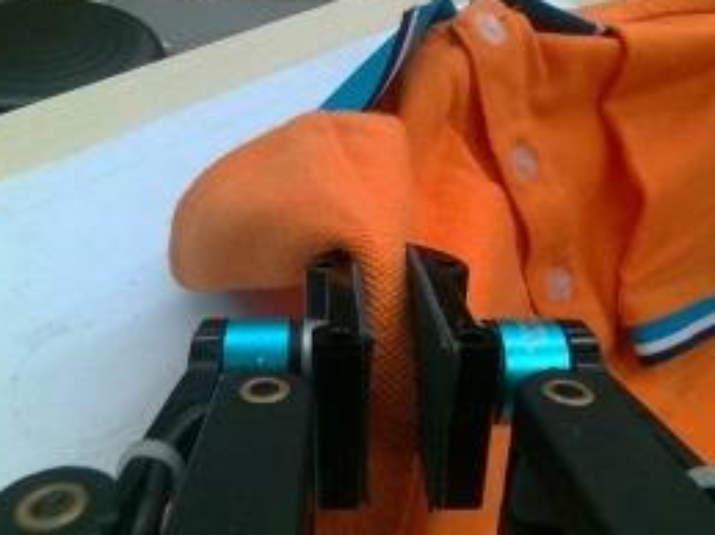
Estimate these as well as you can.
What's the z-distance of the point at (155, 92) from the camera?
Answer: 14.1in
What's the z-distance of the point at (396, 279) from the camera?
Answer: 4.2in
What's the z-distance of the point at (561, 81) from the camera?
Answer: 8.8in
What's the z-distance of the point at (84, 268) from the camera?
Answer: 9.6in
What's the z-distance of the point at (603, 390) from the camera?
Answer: 3.0in
